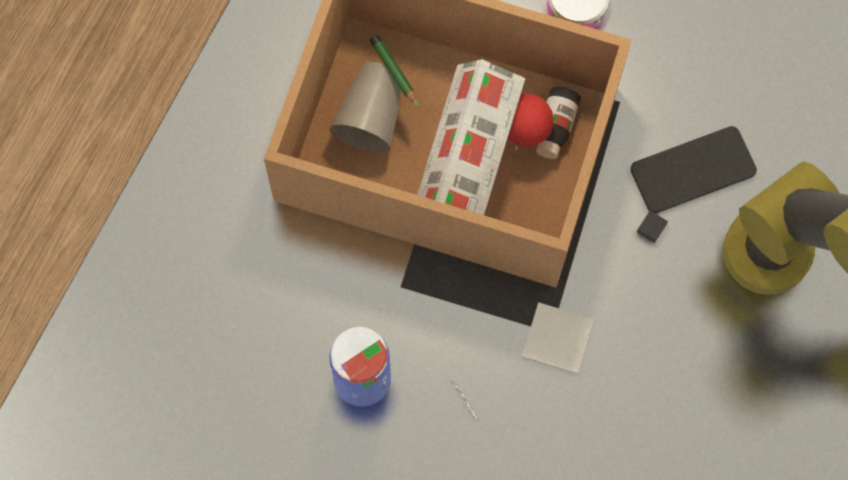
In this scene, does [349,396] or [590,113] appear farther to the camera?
[590,113]

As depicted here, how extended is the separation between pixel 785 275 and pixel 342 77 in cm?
66.0

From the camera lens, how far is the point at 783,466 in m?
2.334

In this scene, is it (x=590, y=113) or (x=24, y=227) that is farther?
(x=24, y=227)

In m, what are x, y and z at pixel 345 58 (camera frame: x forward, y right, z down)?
(2.495, -0.109, -0.252)

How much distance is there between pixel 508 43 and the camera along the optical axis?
2426 mm

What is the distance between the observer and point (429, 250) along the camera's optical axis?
2.417m

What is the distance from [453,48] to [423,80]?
64 millimetres

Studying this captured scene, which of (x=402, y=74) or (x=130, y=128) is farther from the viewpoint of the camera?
(x=130, y=128)

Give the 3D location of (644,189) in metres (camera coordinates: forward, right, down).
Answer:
(2.436, 0.299, -0.068)

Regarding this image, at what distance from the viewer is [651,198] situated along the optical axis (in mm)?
2432

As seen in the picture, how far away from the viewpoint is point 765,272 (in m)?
2.375

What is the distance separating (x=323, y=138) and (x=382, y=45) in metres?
0.155

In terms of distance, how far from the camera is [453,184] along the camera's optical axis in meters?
2.311

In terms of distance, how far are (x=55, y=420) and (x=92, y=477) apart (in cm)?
9.1

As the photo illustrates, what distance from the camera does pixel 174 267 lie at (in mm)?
2408

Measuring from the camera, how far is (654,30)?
2.513 m
